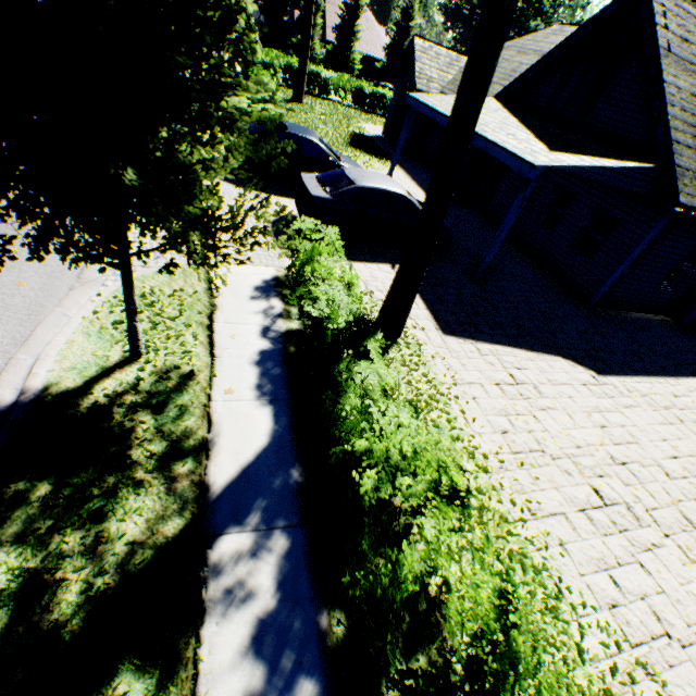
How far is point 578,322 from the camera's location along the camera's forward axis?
33.8ft

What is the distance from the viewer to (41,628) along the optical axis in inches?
111

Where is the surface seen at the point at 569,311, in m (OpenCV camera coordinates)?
(6.81, -1.12, 10.71)

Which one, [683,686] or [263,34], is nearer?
[683,686]

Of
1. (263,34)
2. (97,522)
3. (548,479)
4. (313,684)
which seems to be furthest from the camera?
(263,34)

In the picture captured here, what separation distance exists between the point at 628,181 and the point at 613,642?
10.2 metres

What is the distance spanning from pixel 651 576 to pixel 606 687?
189 centimetres

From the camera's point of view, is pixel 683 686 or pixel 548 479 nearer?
pixel 683 686

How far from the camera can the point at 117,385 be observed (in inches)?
180

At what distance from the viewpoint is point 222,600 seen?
326 cm

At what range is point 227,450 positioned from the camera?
4.35m

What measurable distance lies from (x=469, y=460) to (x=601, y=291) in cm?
906

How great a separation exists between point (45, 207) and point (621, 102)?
15.0 m

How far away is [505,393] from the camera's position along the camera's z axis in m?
6.88

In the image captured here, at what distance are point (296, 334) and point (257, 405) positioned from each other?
1.74 meters

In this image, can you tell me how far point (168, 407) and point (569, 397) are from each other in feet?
24.9

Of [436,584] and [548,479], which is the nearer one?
[436,584]

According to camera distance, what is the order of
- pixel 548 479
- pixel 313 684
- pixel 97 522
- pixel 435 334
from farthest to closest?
pixel 435 334, pixel 548 479, pixel 97 522, pixel 313 684

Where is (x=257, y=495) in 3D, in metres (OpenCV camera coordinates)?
(-1.06, 1.71, 4.05)

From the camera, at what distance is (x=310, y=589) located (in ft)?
11.5

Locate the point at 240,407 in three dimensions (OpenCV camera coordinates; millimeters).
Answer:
(-1497, 828, 4863)

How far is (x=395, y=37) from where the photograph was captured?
42188 millimetres

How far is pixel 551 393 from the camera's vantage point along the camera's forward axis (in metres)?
7.31
